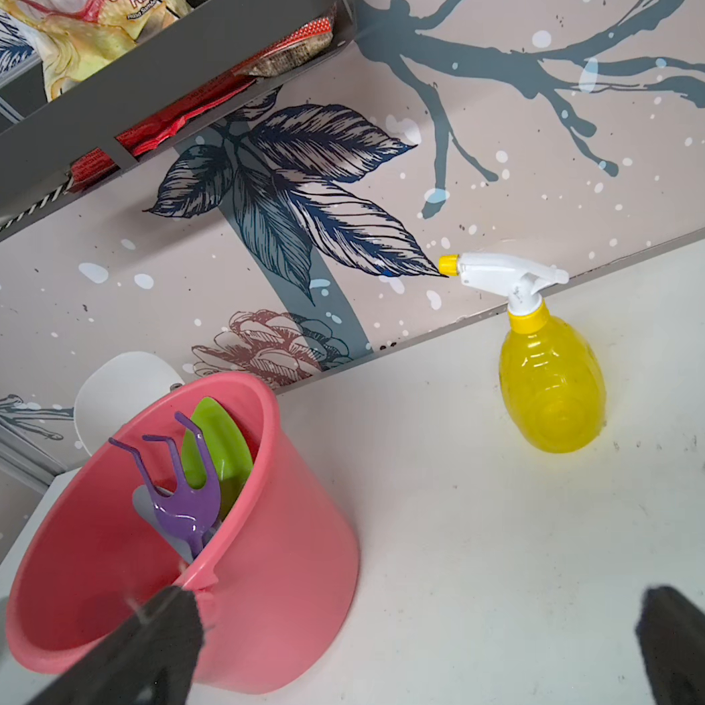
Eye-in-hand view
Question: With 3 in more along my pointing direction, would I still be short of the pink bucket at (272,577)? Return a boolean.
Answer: true

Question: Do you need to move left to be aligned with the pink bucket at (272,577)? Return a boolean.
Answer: true

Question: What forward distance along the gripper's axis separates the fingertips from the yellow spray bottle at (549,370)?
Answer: about 25.4 cm

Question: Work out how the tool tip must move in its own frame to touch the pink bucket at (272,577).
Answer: left: 10.2 cm, down: 17.8 cm, forward: 14.8 cm

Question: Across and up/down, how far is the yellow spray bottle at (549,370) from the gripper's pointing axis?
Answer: right: 10.0 cm, down: 8.6 cm

